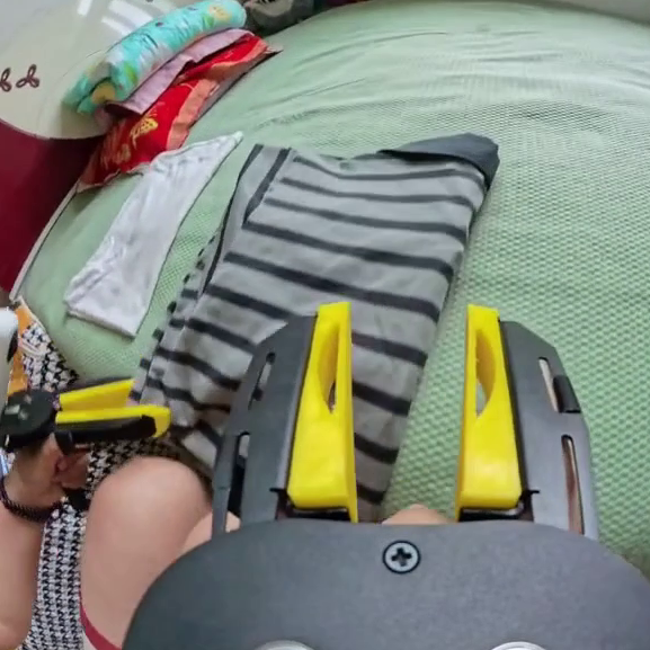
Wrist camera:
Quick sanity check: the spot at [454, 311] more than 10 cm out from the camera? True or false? true
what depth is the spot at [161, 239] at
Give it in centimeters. roughly 50.0 cm
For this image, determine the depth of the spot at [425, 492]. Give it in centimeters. roughly 21.9 cm
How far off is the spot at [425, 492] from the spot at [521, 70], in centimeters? roughly 71.1 cm
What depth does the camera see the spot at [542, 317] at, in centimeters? roughly 22.8 cm
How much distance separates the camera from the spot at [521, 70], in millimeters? roughly 402 mm
